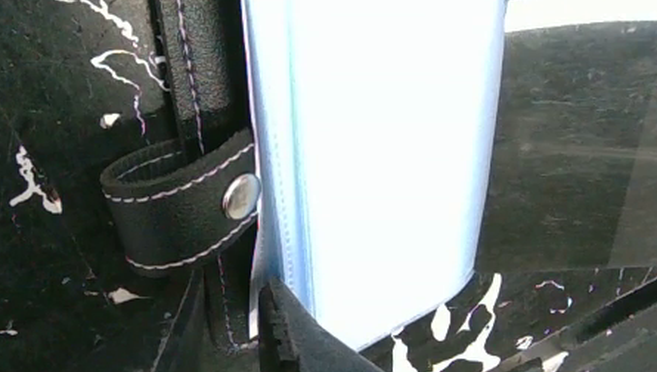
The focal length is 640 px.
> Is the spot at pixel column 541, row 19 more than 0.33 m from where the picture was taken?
no
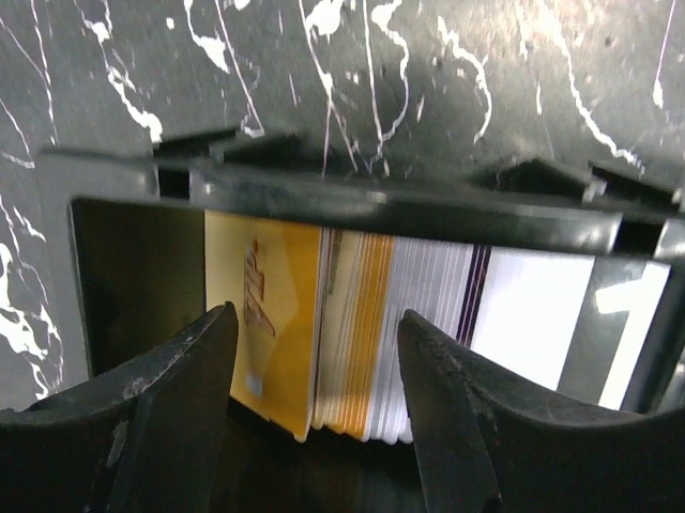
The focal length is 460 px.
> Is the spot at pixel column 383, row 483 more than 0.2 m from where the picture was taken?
no
